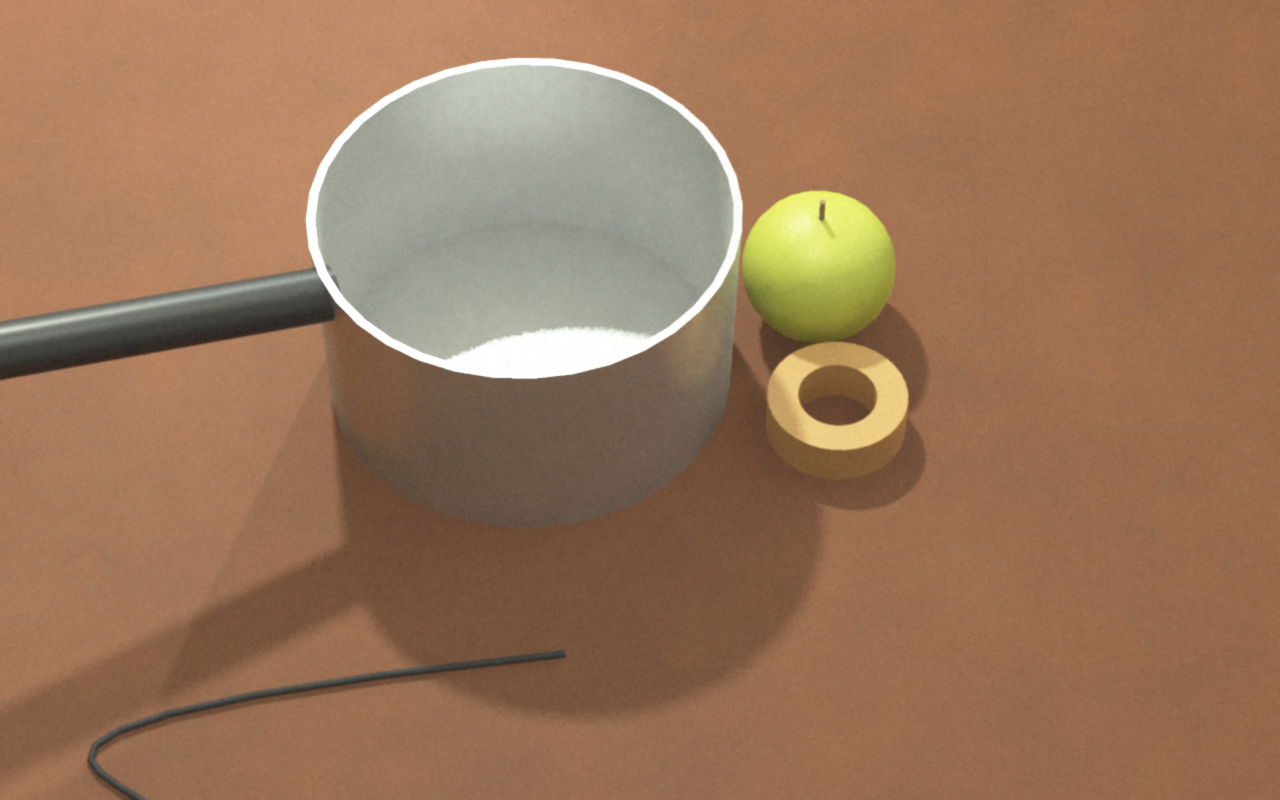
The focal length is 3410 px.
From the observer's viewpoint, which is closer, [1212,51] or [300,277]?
[300,277]

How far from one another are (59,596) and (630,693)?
227 mm

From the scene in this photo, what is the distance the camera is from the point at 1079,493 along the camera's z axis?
1361 millimetres

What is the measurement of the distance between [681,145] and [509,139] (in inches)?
3.14

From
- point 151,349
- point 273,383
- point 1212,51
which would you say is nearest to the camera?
point 151,349

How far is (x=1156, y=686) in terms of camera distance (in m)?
1.30

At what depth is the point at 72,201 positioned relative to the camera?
4.799ft

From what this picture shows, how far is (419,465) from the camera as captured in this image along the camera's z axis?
4.385 ft

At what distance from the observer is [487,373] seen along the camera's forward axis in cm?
127.7

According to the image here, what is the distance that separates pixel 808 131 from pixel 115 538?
0.36m

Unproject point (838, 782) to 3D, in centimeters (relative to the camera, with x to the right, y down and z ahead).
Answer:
(7.4, 14.3, 127.3)

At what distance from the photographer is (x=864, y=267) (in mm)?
1374

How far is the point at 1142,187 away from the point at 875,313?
0.507ft

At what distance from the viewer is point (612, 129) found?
1399mm

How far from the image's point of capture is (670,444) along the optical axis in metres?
1.34

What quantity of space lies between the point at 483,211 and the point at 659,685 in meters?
0.25

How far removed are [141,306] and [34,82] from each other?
0.26 meters

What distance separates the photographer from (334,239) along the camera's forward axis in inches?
54.02

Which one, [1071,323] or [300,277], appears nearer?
[300,277]

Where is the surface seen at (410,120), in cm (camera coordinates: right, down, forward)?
(-9.3, -11.4, 138.4)

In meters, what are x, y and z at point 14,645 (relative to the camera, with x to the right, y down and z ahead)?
(-0.241, 0.095, 1.313)

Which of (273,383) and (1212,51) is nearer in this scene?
(273,383)

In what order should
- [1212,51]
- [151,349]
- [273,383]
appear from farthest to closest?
1. [1212,51]
2. [273,383]
3. [151,349]
